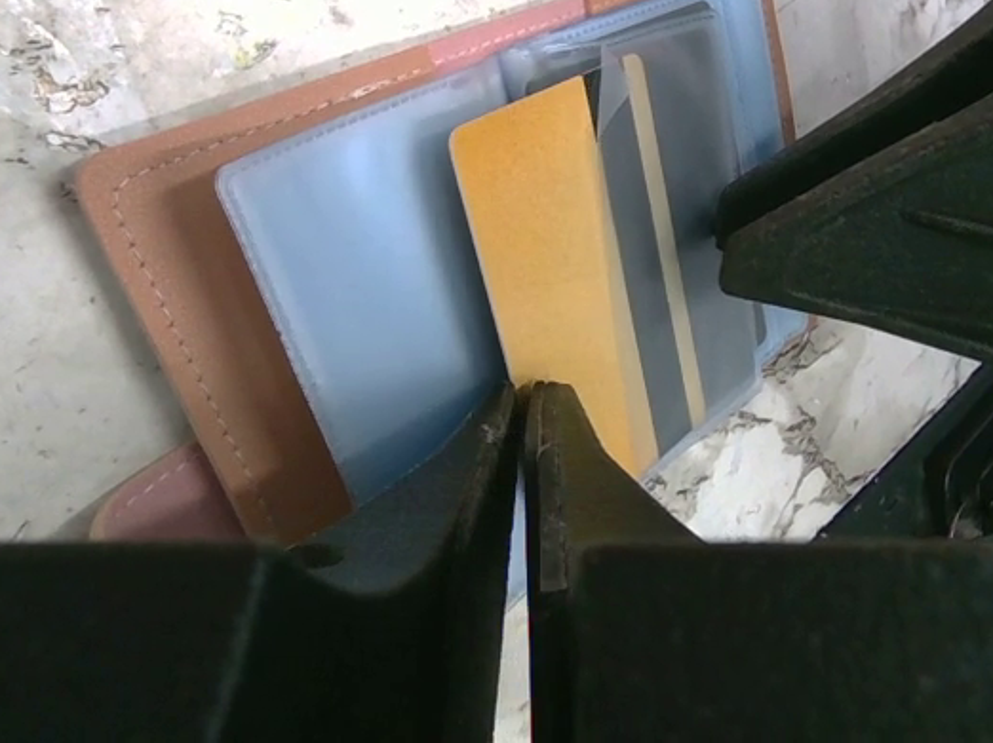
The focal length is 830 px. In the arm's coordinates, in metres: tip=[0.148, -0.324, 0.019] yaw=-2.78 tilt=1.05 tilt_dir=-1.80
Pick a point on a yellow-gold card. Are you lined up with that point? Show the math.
Yellow-gold card: pixel (550, 261)
Going straight down, the gripper lands at: (483, 391)
Error right in the picture ≈ 0.006 m
Error up in the picture ≈ 0.024 m
Picture right, in the arm's axes = (cos(yaw), sin(yaw)) = (cos(-2.78), sin(-2.78)) = (-0.935, -0.354)
Picture up, in the arm's axes = (-sin(yaw), cos(yaw)) = (0.354, -0.935)
Move = error right × picture right + error up × picture up = 0.006 × (-0.935, -0.354) + 0.024 × (0.354, -0.935) = (0.003, -0.025) m
Goal = tip + move = (0.148, -0.324) + (0.003, -0.025) = (0.151, -0.349) m
Distance to move = √(0.003² + (-0.025)²) = 0.025 m
Lined up (within 0.02 m)? 0.025 ≥ 0.02, so no
